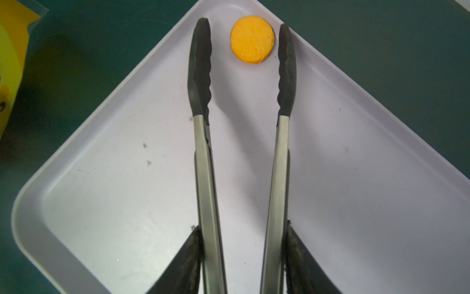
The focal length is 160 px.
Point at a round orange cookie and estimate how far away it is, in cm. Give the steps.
Location: (252, 35)
Opposite edges: (252, 16), (252, 63)
Span in pixels = 63 − 16 = 47 px
Real span ≈ 4.3 cm
Depth = focal length × real span / span in pixels = 160 × 4.3 / 47 = 14.6 cm
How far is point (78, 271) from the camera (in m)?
0.13
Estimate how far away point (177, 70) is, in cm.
15.8
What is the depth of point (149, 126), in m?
0.15
